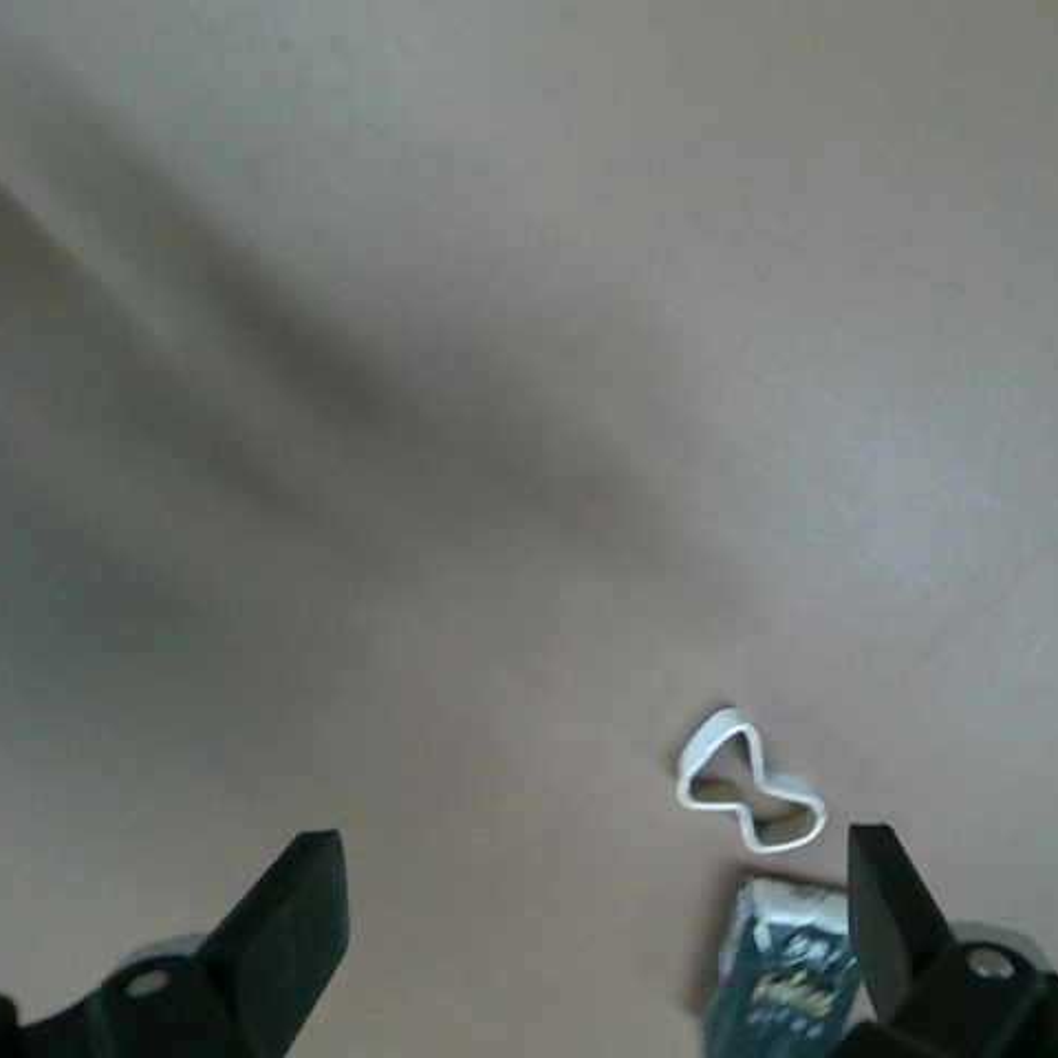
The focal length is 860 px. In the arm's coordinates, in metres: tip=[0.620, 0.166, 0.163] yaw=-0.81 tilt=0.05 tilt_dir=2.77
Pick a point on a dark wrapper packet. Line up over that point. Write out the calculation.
Dark wrapper packet: at (792, 979)
Spot straight below the gripper: (641, 627)
Error right in the picture ~ 0.056 m
Error up in the picture ~ -0.132 m
Picture right, in the arm's axes = (cos(yaw), sin(yaw)) = (cos(-0.81), sin(-0.81)) = (0.689, -0.724)
Picture up, in the arm's axes = (-sin(yaw), cos(yaw)) = (0.724, 0.689)
Move = error right * picture right + error up * picture up = 0.056 * (0.689, -0.724) + (-0.132) * (0.724, 0.689) = (-0.057, -0.131) m
Target = tip + move = (0.620, 0.166) + (-0.057, -0.131) = (0.563, 0.035) m
Distance to move = sqrt((-0.057)**2 + (-0.131)**2) = 0.143 m
Lined up to begin with (within 0.02 m)? 0.143 >= 0.02, so no
